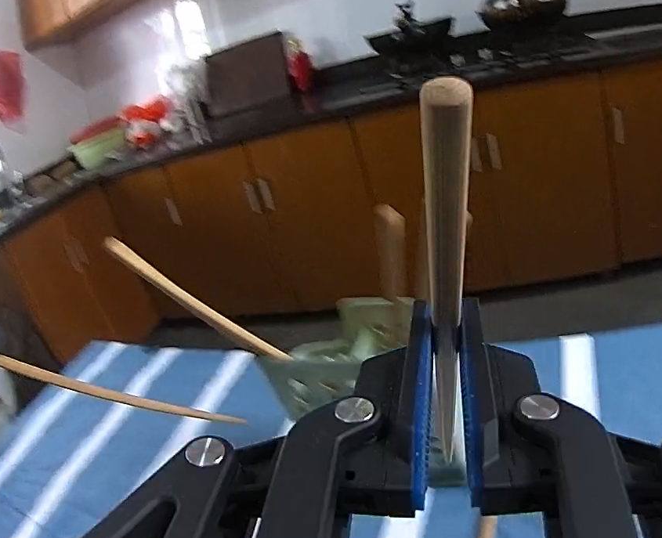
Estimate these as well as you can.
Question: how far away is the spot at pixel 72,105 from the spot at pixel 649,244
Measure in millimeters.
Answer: About 2825 millimeters

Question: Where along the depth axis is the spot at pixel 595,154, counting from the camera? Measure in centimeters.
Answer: About 123.7 centimeters

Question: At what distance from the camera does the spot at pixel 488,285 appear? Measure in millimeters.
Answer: About 1575 millimeters

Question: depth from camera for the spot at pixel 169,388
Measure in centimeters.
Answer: About 58.6 centimeters

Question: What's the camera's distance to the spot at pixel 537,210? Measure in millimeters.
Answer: About 1384 millimeters

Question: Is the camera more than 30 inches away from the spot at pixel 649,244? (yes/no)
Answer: Yes

